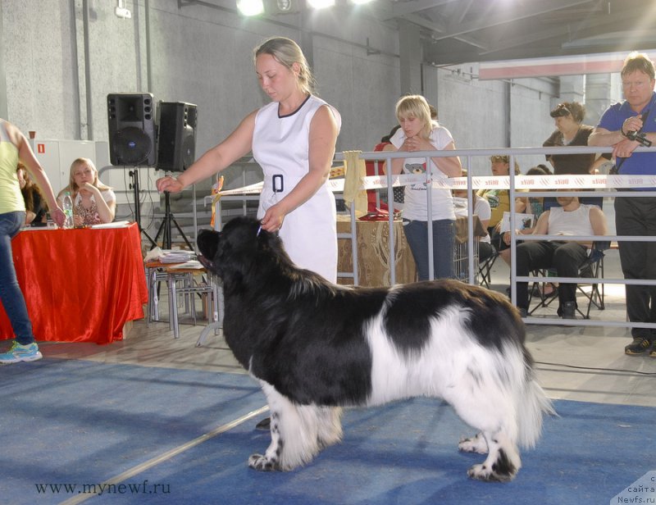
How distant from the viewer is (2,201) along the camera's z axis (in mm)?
4805

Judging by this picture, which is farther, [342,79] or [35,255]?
[342,79]

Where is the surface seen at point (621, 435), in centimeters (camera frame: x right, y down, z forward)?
(133, 83, 325)

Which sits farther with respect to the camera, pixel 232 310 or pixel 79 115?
pixel 79 115

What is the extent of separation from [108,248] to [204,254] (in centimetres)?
289

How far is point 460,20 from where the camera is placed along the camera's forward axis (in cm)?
1614

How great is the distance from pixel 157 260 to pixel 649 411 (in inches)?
157

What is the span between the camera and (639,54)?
178 inches

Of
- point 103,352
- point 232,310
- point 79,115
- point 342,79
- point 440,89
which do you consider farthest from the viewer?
point 440,89

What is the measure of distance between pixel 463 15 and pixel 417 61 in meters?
1.78

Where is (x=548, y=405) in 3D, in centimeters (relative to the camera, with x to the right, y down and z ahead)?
(88, 61, 286)

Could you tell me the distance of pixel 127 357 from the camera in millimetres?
5117

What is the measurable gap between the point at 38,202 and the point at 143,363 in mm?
2918

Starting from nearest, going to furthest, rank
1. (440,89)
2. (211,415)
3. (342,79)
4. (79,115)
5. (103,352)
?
1. (211,415)
2. (103,352)
3. (79,115)
4. (342,79)
5. (440,89)

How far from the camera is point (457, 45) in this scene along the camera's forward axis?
18.2 meters

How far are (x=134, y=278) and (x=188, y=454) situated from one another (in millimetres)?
2662

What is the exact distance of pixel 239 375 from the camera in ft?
14.8

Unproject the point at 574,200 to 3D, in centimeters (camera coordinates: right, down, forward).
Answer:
(207, -44, 602)

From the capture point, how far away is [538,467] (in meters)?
2.89

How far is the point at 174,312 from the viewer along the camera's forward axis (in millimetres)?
5859

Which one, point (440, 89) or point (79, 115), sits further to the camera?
point (440, 89)

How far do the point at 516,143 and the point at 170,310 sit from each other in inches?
793

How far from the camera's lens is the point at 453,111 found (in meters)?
19.8
